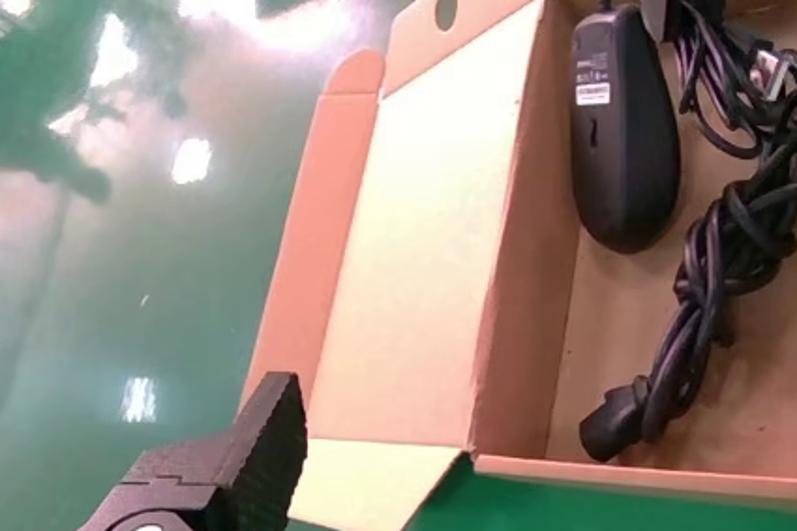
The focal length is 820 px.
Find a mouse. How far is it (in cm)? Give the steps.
Location: (621, 109)
Opposite edges: (621, 6), (628, 252)
Apparent span = sqrt((628 - 621)^2 + (252 - 6)^2) = 246 px
Physical span ≈ 10.9 cm
Depth = focal length * physical span / apparent span = 820 * 10.9 / 246 = 36.3 cm
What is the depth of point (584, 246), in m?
0.40
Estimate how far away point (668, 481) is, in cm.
30.6
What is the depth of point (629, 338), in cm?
37.6
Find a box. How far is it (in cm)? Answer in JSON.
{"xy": [462, 321], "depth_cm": 38.6}
